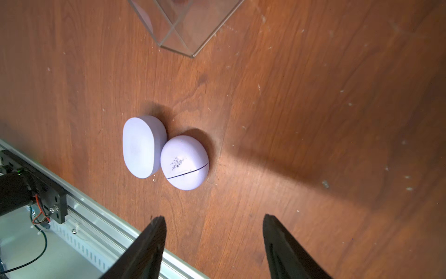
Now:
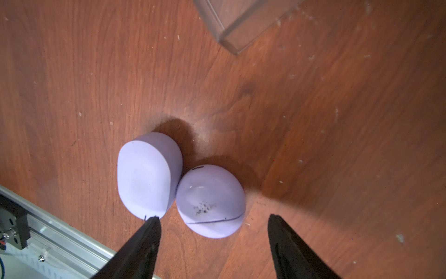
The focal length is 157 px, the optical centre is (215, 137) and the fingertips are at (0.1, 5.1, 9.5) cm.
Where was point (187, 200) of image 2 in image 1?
[166, 159]
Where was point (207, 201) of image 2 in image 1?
[178, 158]
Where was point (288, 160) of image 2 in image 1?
[235, 127]
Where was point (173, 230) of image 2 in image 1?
[165, 196]
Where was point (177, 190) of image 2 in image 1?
[161, 154]
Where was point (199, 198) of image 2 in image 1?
[174, 156]
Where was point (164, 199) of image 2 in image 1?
[151, 159]
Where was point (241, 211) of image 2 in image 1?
[202, 165]
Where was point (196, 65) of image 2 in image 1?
[171, 68]
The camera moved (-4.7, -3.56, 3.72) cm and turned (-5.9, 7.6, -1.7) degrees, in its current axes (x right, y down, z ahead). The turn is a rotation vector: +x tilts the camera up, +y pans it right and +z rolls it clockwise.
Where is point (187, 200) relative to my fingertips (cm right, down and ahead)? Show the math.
Match in image 1: (166, 159)
Lens distortion: small
Without the rotation = (166, 159) rotated by (5.9, -7.6, 1.7) degrees = (142, 142)
Disparity in y = 142 − 200 = -58 px
Pixels from centre = 142 − 137 = 5 px
Depth = (focal length × move down − pixels from centre × move ahead) / disparity = (157 × (-3.56) − 5 × 3.72) / (-58) = (-558.92 − 18.6) / (-58) = -577.52 / (-58) = 10.0 cm
Right of the camera ≈ -1.8 cm
Down from the camera ≈ 3.8 cm
From the fingertips = (right, down, depth) − fingertips = (-1.8, 3.8, 10.0) − (0.1, 5.1, 9.5) = (-1.9, -1.3, 0.5) cm
Would the fingertips close on that exact spot? maybe
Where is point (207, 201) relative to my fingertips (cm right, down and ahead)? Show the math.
Match in image 1: (178, 158)
Lens distortion: small
Without the rotation = (178, 158) rotated by (5.9, -7.6, 1.7) degrees = (155, 141)
Disparity in y = 141 − 201 = -60 px
Pixels from centre = 141 − 137 = 4 px
Depth = (focal length × move down − pixels from centre × move ahead) / disparity = (157 × (-3.56) − 4 × 3.72) / (-60) = (-558.92 − 14.88) / (-60) = -573.8 / (-60) = 9.6 cm
Right of the camera ≈ -0.5 cm
Down from the camera ≈ 3.7 cm
From the fingertips = (right, down, depth) − fingertips = (-0.5, 3.7, 9.6) − (0.1, 5.1, 9.5) = (-0.6, -1.4, 0.1) cm
Would the fingertips close on that exact spot? maybe
